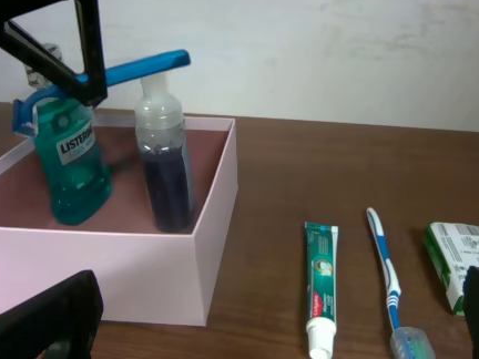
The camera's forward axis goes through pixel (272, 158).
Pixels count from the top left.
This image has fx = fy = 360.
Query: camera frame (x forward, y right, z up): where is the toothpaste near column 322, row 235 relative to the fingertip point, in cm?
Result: (25.6, 4.8, -4.0)
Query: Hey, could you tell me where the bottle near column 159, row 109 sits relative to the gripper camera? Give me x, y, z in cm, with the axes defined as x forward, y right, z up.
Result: (31.1, -9.8, 4.3)
